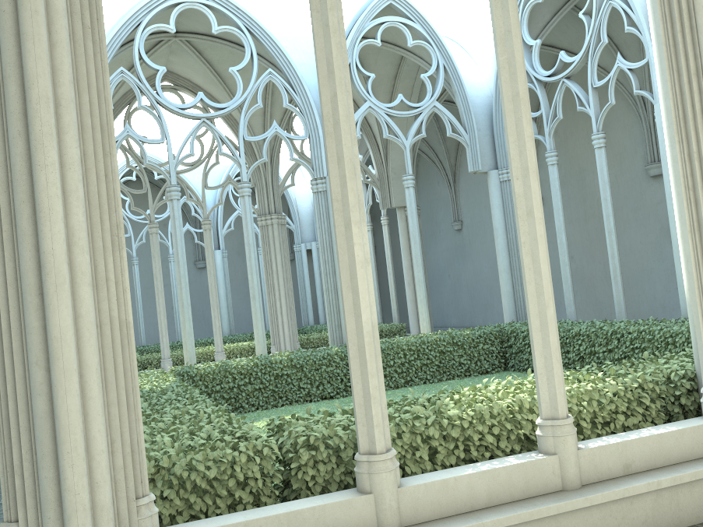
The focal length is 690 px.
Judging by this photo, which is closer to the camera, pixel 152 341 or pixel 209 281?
pixel 209 281

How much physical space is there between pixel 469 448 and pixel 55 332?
2.82m

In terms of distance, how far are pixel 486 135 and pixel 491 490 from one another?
36.9 feet

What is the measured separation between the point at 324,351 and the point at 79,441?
29.3 feet

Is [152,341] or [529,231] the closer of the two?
[529,231]

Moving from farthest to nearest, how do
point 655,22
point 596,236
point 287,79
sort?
point 596,236 > point 287,79 > point 655,22

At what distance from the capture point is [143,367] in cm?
1665

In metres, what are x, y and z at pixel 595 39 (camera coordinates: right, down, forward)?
(4.08, -3.74, 11.68)

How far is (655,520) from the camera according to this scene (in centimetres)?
447

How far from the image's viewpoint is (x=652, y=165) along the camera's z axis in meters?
15.9

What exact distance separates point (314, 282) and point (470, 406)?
22004mm

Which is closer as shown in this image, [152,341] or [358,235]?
[358,235]

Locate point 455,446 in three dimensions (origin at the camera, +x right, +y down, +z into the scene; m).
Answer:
(0.73, 1.28, 4.84)

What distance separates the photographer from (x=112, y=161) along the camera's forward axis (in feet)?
12.1

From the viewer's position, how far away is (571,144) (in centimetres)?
1877

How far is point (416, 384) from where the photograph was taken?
12.3m

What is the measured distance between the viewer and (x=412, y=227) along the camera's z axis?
13.7 m

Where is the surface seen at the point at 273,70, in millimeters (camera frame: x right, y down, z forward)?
(-1547, -3832, 13711)

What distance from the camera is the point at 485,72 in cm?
1522

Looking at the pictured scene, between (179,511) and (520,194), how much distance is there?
2.92m

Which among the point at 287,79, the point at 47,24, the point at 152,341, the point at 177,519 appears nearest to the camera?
the point at 47,24

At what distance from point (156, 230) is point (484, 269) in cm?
1149

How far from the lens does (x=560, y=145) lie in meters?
19.2
